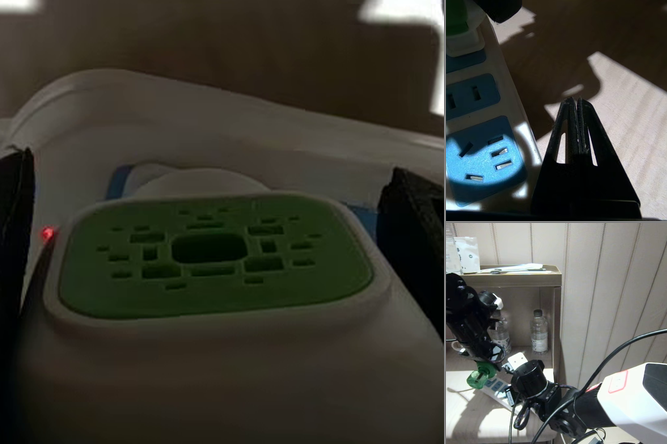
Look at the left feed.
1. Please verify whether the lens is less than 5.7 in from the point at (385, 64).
no
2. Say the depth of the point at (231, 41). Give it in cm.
Around 20.2 cm.
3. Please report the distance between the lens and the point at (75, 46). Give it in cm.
It's 19.8 cm away.
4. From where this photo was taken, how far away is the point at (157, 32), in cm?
About 19.9 cm from the camera.
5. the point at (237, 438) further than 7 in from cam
no
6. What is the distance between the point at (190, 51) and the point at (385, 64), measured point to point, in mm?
Approximately 47 mm.
